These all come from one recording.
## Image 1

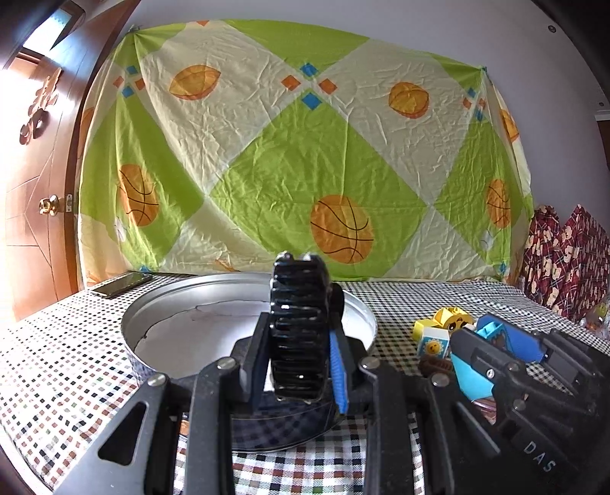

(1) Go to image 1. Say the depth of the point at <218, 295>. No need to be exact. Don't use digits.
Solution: thirty-five centimetres
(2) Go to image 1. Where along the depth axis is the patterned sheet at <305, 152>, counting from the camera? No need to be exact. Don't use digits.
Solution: forty-eight centimetres
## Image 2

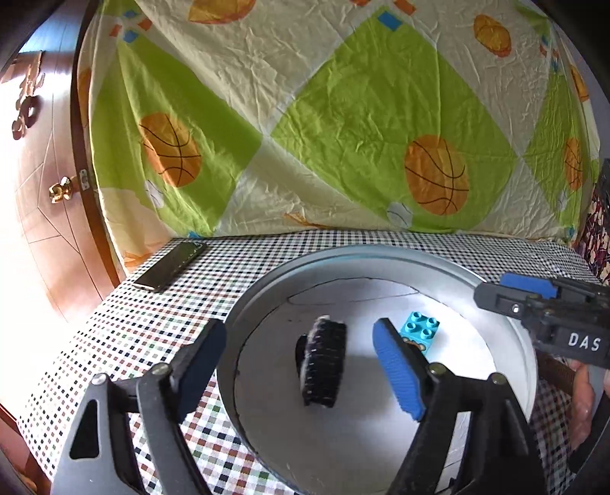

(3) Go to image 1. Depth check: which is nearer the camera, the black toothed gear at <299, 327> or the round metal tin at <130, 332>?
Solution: the black toothed gear
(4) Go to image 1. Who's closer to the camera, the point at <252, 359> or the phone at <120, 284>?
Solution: the point at <252, 359>
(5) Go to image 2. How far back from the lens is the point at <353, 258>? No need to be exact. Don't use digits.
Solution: twenty-eight centimetres
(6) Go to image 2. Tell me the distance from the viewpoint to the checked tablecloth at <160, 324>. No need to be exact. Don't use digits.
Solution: twenty-six centimetres
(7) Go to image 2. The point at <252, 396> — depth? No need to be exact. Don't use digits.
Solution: seventeen centimetres
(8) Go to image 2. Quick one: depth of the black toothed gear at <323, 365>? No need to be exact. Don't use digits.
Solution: sixteen centimetres
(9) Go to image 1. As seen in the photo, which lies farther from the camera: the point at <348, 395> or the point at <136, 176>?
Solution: the point at <136, 176>
